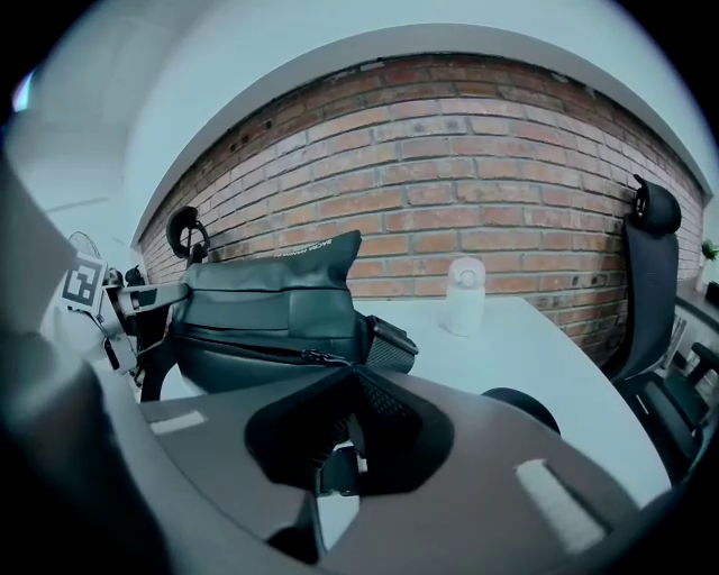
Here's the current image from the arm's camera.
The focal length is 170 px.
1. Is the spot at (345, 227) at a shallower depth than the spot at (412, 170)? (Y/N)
N
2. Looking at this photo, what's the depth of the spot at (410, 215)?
~387 mm
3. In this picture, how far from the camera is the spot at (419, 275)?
~428 mm
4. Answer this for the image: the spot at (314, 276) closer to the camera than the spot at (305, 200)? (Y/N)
Y
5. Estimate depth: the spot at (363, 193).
~401 mm
